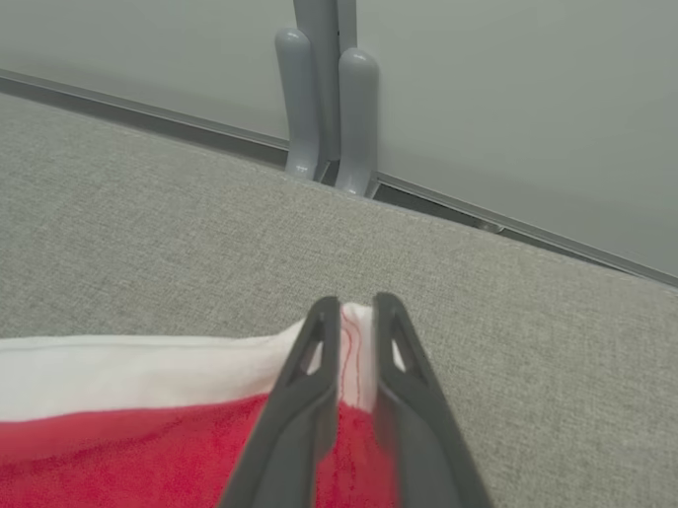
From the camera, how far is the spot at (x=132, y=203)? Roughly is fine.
222 mm
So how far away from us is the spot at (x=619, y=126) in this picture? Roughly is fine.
425 mm
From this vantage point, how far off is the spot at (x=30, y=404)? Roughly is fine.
143 mm
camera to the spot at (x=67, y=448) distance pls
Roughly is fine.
140 mm
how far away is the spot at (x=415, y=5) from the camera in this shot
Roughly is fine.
421 mm
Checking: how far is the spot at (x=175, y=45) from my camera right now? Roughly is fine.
589 mm
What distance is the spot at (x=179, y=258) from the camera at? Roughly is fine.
202 mm
